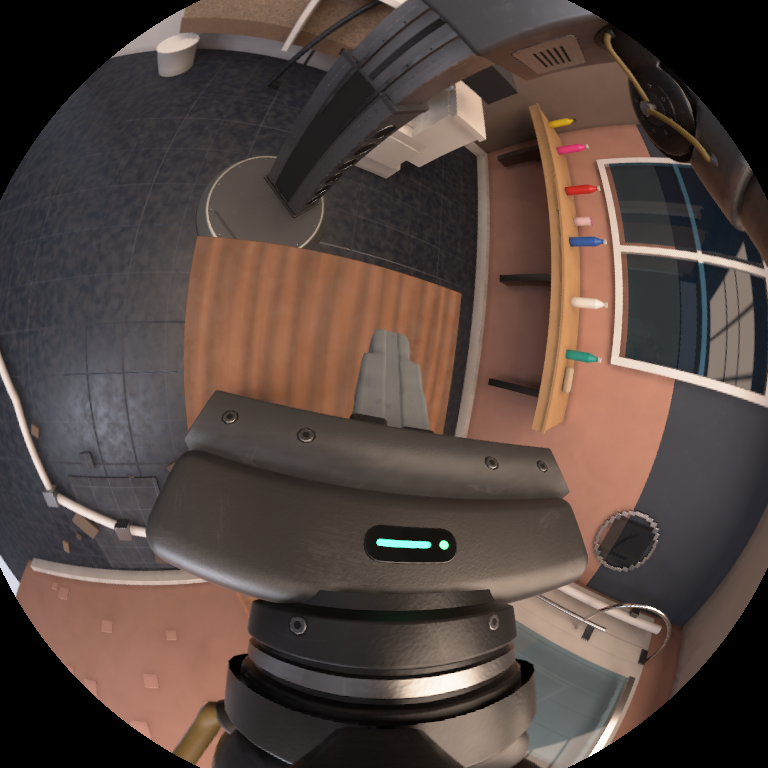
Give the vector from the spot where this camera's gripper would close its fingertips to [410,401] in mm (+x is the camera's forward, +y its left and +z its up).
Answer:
(-53, -8, -29)

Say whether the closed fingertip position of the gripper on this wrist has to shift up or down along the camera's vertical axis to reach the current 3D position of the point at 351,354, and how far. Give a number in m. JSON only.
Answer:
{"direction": "up", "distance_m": 0.033}

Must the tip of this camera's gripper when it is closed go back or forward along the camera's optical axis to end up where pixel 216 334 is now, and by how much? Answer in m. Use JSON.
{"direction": "forward", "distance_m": 0.178}

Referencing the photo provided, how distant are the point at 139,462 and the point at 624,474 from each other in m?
2.64

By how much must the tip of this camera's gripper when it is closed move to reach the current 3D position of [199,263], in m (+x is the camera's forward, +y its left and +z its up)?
(0.135, 0.280, 0.159)

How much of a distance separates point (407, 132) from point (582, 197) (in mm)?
1293

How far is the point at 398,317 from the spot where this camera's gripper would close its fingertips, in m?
0.39

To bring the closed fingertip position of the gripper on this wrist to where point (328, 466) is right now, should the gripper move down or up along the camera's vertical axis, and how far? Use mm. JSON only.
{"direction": "down", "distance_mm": 41}

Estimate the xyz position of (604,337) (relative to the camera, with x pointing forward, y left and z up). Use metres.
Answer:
(1.134, -1.337, 0.282)

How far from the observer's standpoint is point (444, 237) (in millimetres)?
1590

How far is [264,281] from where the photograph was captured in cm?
35.5

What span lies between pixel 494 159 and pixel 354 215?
1652 mm

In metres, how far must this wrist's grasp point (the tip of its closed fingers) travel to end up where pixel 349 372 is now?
0.34

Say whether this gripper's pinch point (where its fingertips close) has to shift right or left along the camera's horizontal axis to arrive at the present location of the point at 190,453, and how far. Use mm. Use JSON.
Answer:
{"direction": "left", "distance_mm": 46}

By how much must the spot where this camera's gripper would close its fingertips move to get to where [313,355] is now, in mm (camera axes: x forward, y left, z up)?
(282, 125, 27)

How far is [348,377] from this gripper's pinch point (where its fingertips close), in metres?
0.34

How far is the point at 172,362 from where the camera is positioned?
33.48 inches

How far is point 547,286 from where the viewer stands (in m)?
1.42

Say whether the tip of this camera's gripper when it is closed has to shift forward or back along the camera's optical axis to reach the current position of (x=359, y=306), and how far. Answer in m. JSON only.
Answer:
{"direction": "forward", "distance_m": 0.313}

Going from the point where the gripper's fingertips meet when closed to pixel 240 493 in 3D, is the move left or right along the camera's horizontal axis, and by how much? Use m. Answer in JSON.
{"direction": "left", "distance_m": 0.031}
